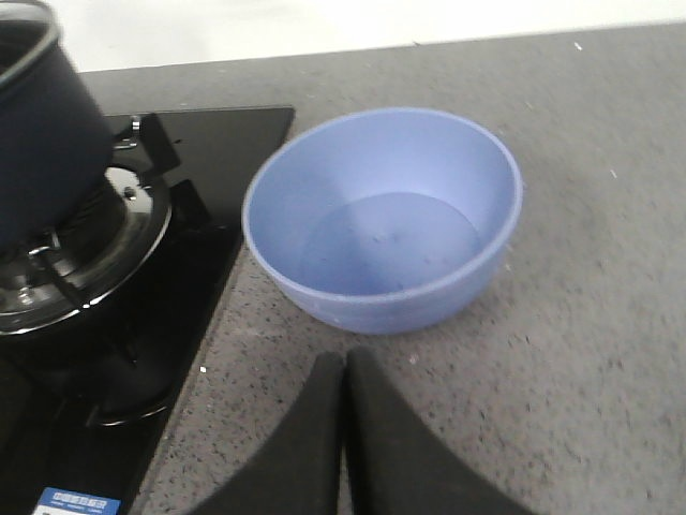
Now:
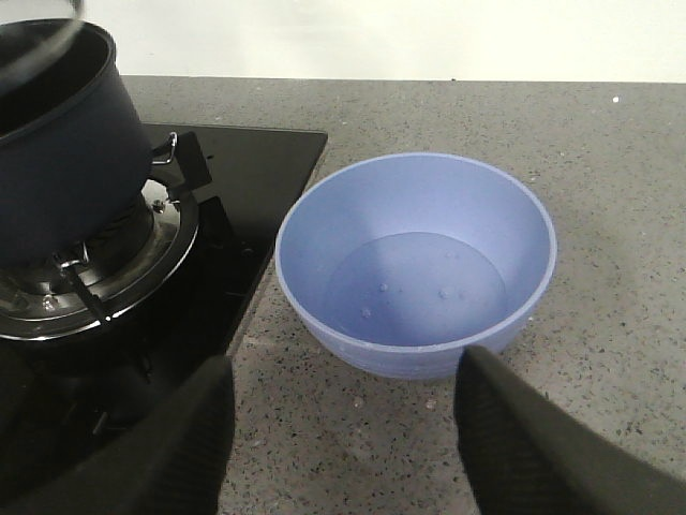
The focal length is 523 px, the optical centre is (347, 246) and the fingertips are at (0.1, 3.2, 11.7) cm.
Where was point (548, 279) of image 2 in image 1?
[516, 215]
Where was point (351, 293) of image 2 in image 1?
[326, 256]
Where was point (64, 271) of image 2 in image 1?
[34, 259]
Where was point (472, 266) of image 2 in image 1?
[445, 220]
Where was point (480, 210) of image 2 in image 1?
[448, 162]
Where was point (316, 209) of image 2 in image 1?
[283, 175]
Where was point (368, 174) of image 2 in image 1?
[332, 136]
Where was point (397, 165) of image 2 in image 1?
[360, 125]
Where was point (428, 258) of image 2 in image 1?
[401, 216]
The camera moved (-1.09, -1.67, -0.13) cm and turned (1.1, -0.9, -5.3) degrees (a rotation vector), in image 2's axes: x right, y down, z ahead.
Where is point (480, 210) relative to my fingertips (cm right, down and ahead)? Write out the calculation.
In image 1: (448, 162)
Lens distortion: small
With the camera's turn undone = (448, 162) rotated by (-1.1, 0.9, 5.3) degrees = (463, 182)
Parallax in y = 182 - 210 = -28 px
Pixels from centre = 182 - 246 = -64 px
Depth = (focal length * move down - pixels from centre * move ahead) / parallax = (523 * (-1.67) - (-64) * (-0.13)) / (-28) = (-873.41 - 8.32) / (-28) = -881.73 / (-28) = 31.5 cm
Right of the camera = (x - centre x) * depth / focal length = (480 - 347) * 31.5 / 523 = 8.0 cm
Down from the camera = (y - centre y) * depth / focal length = (210 - 246) * 31.5 / 523 = -2.2 cm
Offset = (right, down, depth) - fingertips = (8.0, -2.2, 31.5) - (0.1, 3.2, 11.7) = (7.9, -5.4, 19.8) cm
Between the fingers? no
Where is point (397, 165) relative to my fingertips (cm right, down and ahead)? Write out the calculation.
In image 1: (360, 125)
Lens distortion: small
With the camera's turn undone = (360, 125) rotated by (-1.1, 0.9, 5.3) degrees = (379, 138)
Parallax in y = 138 - 165 = -27 px
Pixels from centre = 138 - 246 = -108 px
Depth = (focal length * move down - pixels from centre * move ahead) / parallax = (523 * (-1.67) - (-108) * (-0.13)) / (-27) = (-873.41 - 14.04) / (-27) = -887.45 / (-27) = 32.9 cm
Right of the camera = (x - centre x) * depth / focal length = (397 - 347) * 32.9 / 523 = 3.1 cm
Down from the camera = (y - centre y) * depth / focal length = (165 - 246) * 32.9 / 523 = -5.1 cm
Offset = (right, down, depth) - fingertips = (3.1, -5.1, 32.9) - (0.1, 3.2, 11.7) = (3.0, -8.3, 21.2) cm
Between the fingers? no
